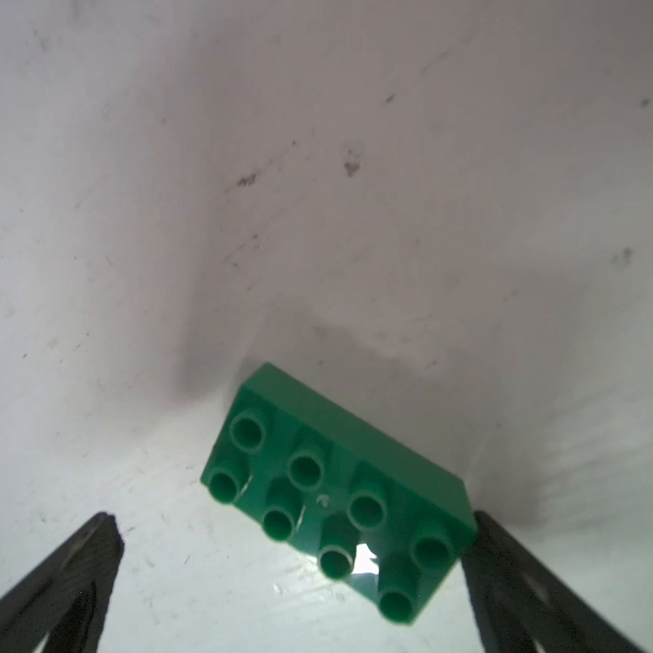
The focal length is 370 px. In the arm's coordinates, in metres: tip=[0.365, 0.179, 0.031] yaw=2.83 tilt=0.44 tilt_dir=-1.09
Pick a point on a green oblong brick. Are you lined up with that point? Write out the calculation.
Green oblong brick: at (336, 504)
Going straight down, the gripper lands at: (292, 531)
Error right in the picture ~ 0.010 m
Error up in the picture ~ 0.007 m
Picture right, in the arm's axes = (cos(yaw), sin(yaw)) = (cos(2.83), sin(2.83)) = (-0.952, 0.307)
Picture up, in the arm's axes = (-sin(yaw), cos(yaw)) = (-0.307, -0.952)
Move = error right * picture right + error up * picture up = 0.010 * (-0.952, 0.307) + 0.007 * (-0.307, -0.952) = (-0.012, -0.004) m
New position = tip + move = (0.365, 0.179) + (-0.012, -0.004) = (0.353, 0.175) m
Length of the move = sqrt((-0.012)**2 + (-0.004)**2) = 0.013 m
Lined up (within 0.02 m)? 0.013 < 0.02, so yes
